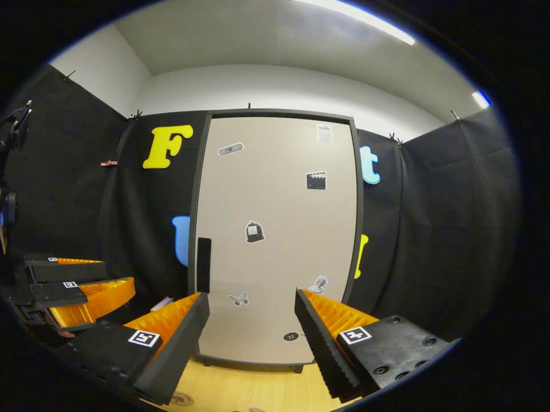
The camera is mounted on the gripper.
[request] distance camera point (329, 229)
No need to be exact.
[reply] The depth is 37 cm.
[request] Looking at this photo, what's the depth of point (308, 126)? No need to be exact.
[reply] I'd say 41 cm.
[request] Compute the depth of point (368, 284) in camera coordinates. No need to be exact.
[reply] It's about 97 cm away.
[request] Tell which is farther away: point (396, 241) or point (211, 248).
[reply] Point (396, 241).
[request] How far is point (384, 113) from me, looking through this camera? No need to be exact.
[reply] About 126 cm from the camera.
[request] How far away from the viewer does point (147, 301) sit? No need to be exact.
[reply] Point (147, 301) sits about 70 cm away.
